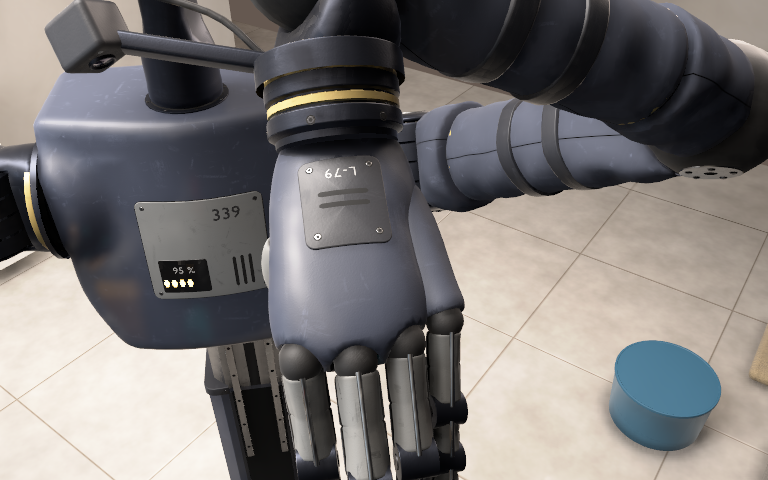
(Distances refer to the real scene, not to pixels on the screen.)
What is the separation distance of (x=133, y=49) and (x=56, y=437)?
216.4cm

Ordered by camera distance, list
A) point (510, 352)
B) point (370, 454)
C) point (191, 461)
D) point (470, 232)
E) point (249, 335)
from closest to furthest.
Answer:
point (370, 454) < point (249, 335) < point (191, 461) < point (510, 352) < point (470, 232)

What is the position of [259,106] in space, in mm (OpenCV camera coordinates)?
(-119, -128, 652)

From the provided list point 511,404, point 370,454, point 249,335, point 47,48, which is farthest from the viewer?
point 47,48

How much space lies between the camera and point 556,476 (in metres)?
1.99

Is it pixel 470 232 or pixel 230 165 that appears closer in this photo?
pixel 230 165

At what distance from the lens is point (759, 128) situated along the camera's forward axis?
0.43m

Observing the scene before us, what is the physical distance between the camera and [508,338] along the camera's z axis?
2442 millimetres

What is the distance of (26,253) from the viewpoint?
8.921 ft

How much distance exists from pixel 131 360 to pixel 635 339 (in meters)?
1.78

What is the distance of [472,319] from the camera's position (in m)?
2.52

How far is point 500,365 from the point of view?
2.34 meters

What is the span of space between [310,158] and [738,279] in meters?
2.81

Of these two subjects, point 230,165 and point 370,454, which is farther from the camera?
point 230,165

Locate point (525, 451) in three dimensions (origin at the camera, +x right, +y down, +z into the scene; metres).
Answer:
(0.429, 0.641, 2.060)

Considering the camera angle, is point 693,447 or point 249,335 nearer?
point 249,335

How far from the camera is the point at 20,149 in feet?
2.16

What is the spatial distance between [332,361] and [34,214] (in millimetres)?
525

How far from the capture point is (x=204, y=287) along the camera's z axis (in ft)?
2.34

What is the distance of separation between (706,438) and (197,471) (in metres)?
1.55

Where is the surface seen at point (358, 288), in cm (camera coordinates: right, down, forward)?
(-1.0, 1.8, 25.7)

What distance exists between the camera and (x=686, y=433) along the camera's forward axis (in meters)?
2.00

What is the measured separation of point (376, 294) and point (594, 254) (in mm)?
2714
